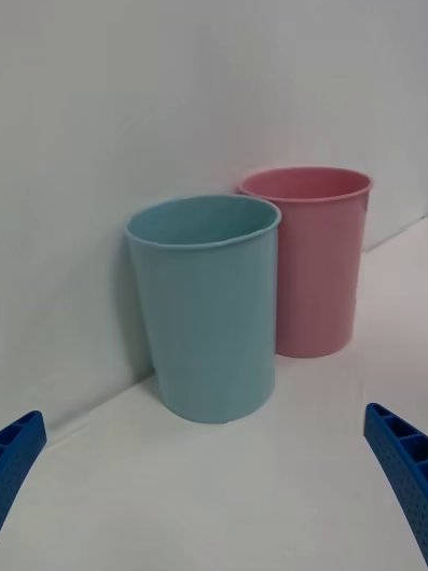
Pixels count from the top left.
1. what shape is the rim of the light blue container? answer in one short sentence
the rim is round.
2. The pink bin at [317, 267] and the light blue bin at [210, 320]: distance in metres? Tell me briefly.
My estimate is 0.168 m.
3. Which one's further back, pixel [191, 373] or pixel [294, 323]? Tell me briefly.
Pixel [294, 323] lies farther out.
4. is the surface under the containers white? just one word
yes
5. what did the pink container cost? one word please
unknown
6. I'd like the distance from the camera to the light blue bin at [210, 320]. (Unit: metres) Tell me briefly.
Roughly 0.421 m.
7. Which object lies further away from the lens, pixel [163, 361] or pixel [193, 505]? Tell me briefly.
Pixel [163, 361] is further.
